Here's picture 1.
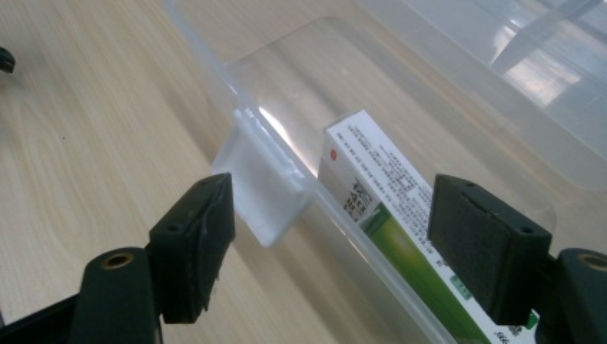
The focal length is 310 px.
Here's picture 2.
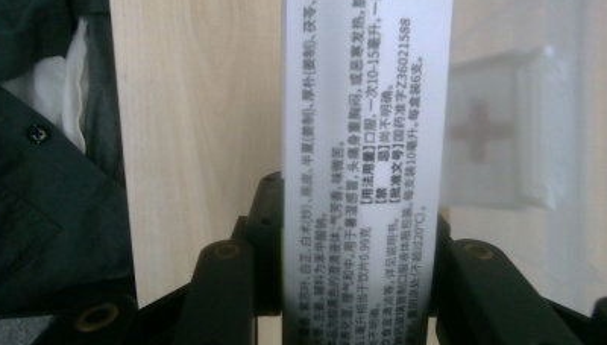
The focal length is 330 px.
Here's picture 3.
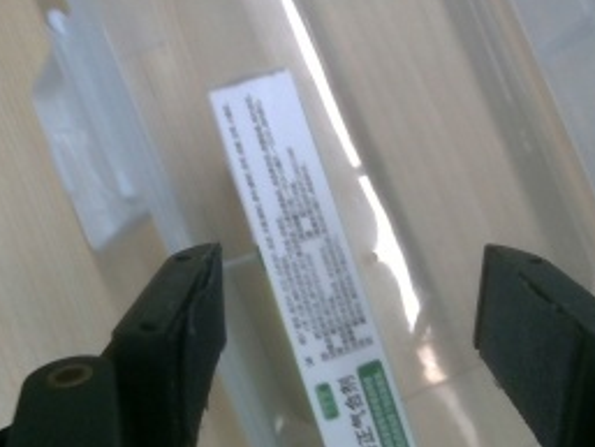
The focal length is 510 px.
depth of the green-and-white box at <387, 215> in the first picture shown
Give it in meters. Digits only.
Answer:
0.160
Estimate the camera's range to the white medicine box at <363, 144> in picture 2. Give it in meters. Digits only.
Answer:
0.064
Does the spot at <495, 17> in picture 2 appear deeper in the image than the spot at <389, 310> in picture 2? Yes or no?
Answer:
yes
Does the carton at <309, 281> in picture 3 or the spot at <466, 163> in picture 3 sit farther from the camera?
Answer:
spot at <466, 163> in picture 3
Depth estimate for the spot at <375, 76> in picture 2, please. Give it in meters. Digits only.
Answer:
0.062
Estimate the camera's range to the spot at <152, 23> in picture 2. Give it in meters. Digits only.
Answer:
0.203
